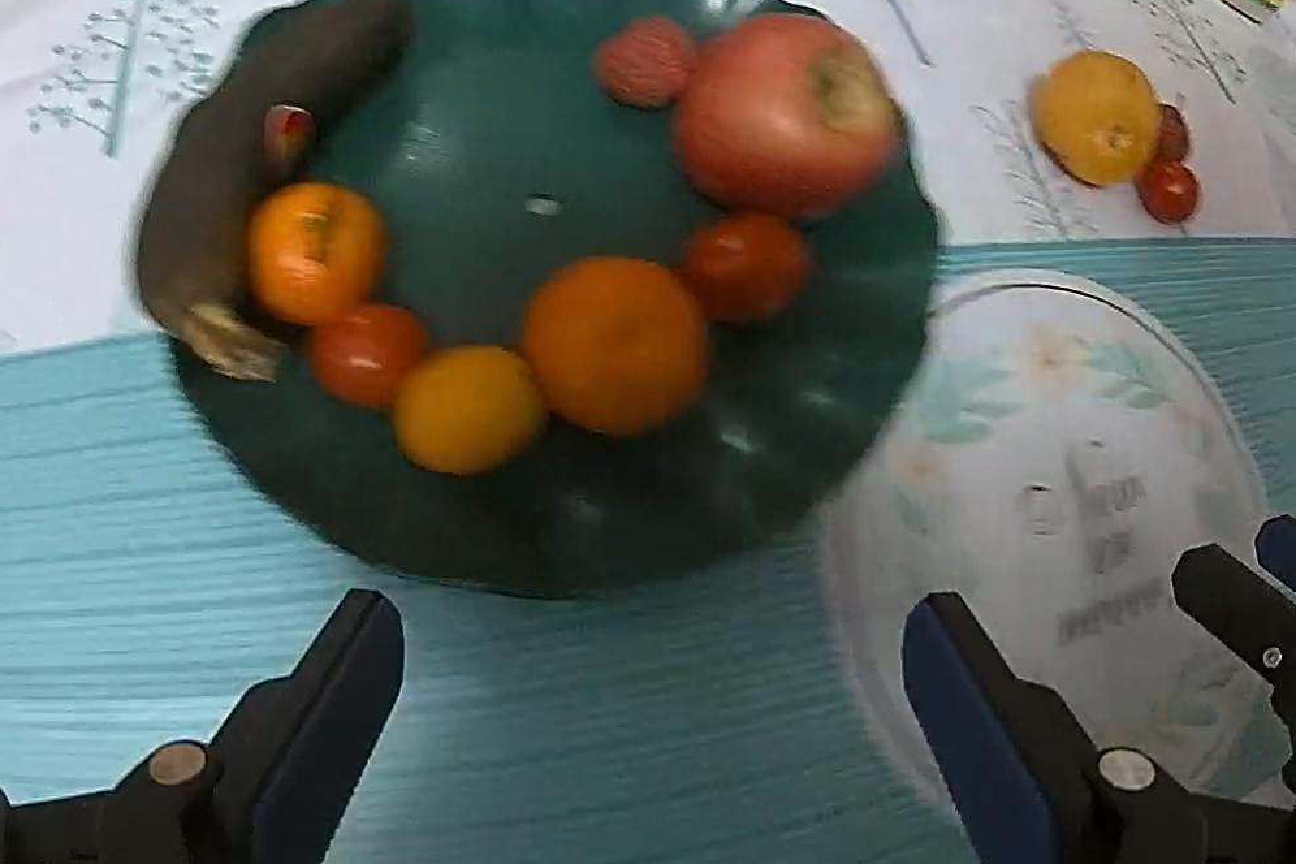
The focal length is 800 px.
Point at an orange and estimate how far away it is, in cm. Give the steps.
Location: (616, 333)
Opposite edges: (577, 262), (658, 425)
Apparent size = sqrt((658 - 577)^2 + (425 - 262)^2) = 182 px
Real size: about 4.5 cm
Distance = focal length * real size / apparent size = 800 * 4.5 / 182 = 19.8 cm
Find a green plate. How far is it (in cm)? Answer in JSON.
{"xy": [492, 151], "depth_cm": 24.8}
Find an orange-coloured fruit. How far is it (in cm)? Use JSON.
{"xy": [319, 240], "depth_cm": 19.4}
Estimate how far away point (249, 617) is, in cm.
19.4
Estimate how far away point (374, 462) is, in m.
0.199
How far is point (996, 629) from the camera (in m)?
0.222
